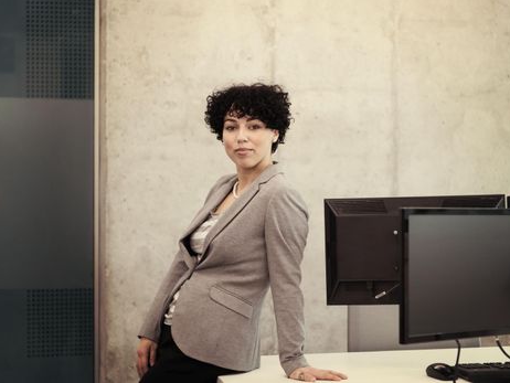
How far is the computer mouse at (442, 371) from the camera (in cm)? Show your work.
Edges: (425, 371), (455, 371)
Real size ≈ 8.9 cm
Apparent size = 455 - 425 = 30 px
Focal length ≈ 760 px
Depth = focal length × real size / apparent size = 760 × 8.9 / 30 = 225.5 cm
